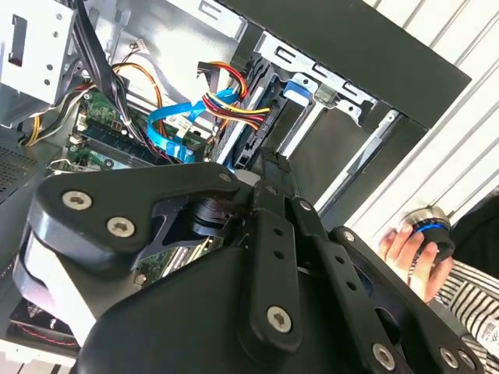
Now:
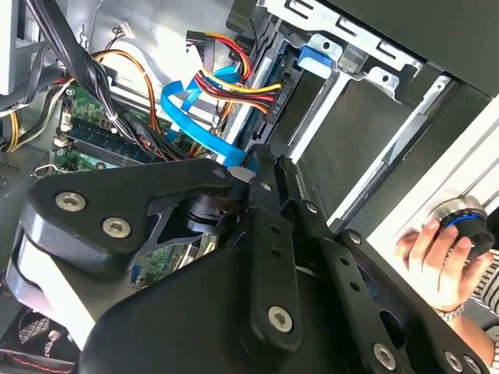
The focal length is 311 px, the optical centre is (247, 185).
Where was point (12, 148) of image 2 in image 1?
[31, 142]
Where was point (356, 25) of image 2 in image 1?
[327, 70]
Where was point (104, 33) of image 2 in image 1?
[122, 48]
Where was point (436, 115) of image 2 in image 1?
[388, 139]
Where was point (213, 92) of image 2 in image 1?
[216, 110]
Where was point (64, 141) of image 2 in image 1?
[79, 139]
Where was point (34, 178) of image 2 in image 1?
[49, 171]
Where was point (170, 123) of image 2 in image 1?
[176, 129]
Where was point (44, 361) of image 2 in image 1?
[50, 333]
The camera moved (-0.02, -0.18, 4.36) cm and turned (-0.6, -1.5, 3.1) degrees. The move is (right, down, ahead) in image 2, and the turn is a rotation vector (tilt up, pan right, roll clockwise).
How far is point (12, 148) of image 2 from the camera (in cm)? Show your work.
Match in image 1: (31, 142)
Lens distortion: small
Without the rotation = (31, 142) rotated by (0.6, 1.5, -3.1) degrees = (41, 151)
Parallax in x = 41 − 12 = 29 px
Pixels from centre = 41 − 247 = -206 px
Depth = (focal length × move right − pixels from centre × move ahead) ÷ parallax = (311 × (-0.02) − (-206) × 4.36) ÷ 29 = (-6.22 − (-898.16)) ÷ 29 = 891.94 ÷ 29 = 30.8 cm
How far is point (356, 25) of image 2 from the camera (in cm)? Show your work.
Match in image 1: (327, 70)
Lens distortion: small
Without the rotation = (327, 70) rotated by (0.6, 1.5, -3.1) degrees = (330, 61)
Parallax in y = 61 − 25 = 36 px
Pixels from centre = 61 − 185 = -124 px
Depth = (focal length × move down − pixels from centre × move ahead) ÷ parallax = (311 × (-0.18) − (-124) × 4.36) ÷ 36 = (-55.98 − (-540.64)) ÷ 36 = 484.66 ÷ 36 = 13.5 cm
